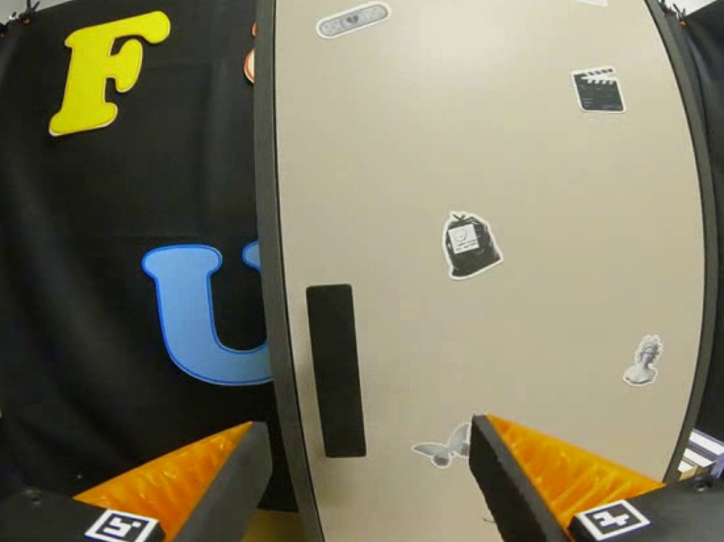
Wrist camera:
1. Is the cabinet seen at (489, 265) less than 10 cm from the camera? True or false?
False.
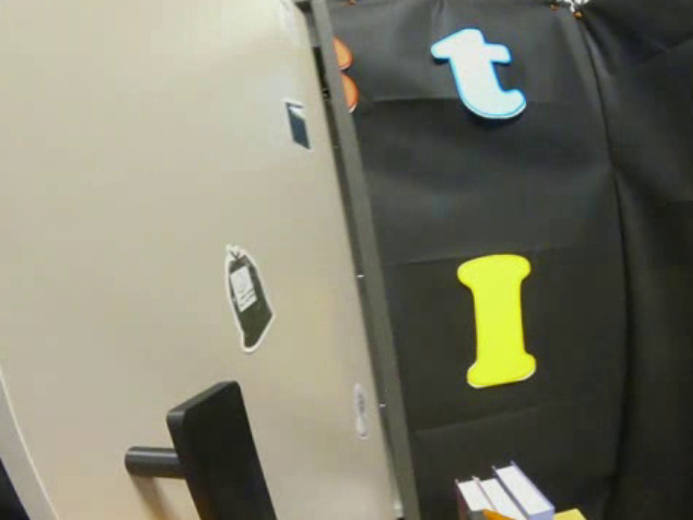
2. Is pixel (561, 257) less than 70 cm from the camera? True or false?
False.
